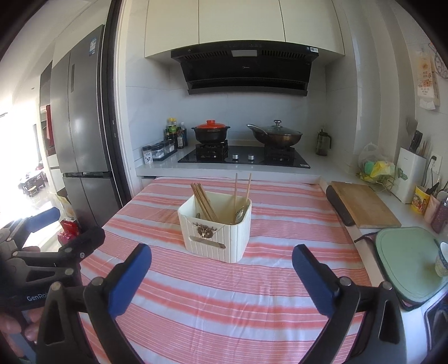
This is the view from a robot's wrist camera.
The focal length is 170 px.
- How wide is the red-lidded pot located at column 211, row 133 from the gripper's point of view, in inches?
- The span of the red-lidded pot located at column 211, row 133 from edge to edge is 8.1 inches.
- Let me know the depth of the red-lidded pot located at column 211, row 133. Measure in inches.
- The red-lidded pot located at column 211, row 133 appears at a camera distance of 39.7 inches.
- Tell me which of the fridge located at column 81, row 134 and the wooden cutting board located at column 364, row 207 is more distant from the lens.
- In terms of distance to the camera, between the fridge located at column 81, row 134 and the wooden cutting board located at column 364, row 207 the larger belongs to the fridge.
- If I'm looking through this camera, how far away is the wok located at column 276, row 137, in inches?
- In camera coordinates, the wok located at column 276, row 137 has a depth of 34.9 inches.
